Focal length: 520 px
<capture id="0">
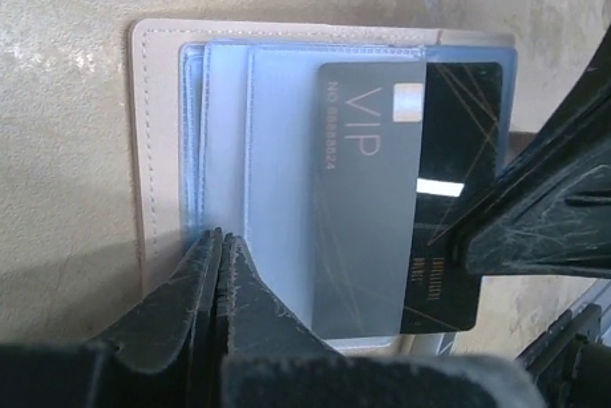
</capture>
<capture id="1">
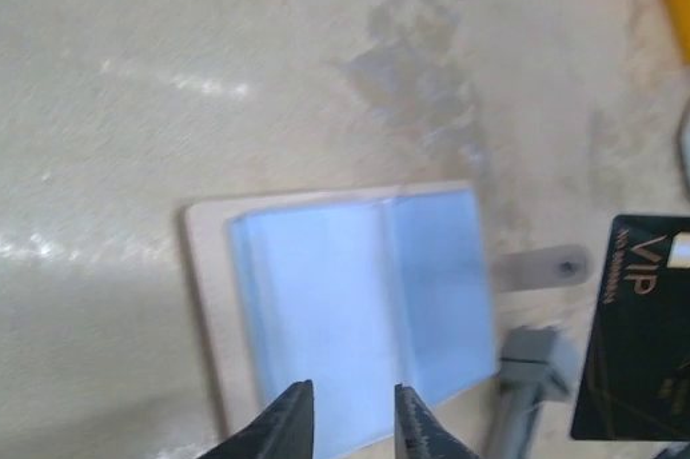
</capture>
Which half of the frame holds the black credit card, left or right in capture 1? right
